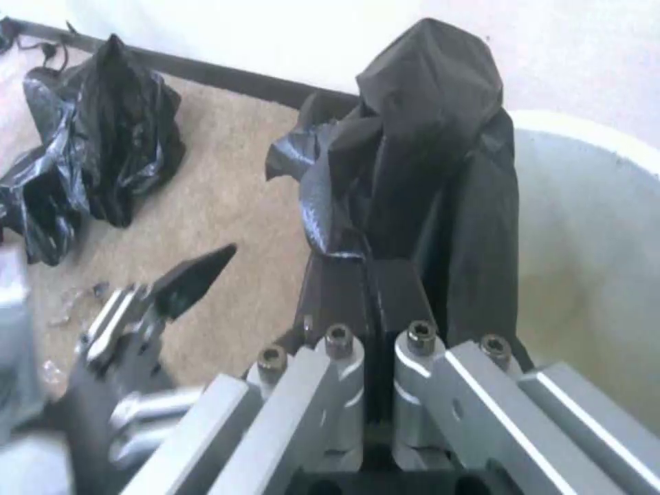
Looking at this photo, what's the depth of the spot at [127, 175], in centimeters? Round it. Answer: 70cm
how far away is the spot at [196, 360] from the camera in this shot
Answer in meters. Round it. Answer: 0.56m
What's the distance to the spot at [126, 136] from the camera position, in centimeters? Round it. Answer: 72cm
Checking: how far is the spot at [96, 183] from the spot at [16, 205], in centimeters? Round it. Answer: 15cm
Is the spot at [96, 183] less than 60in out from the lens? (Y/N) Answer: Y
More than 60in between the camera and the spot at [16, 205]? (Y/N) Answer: N
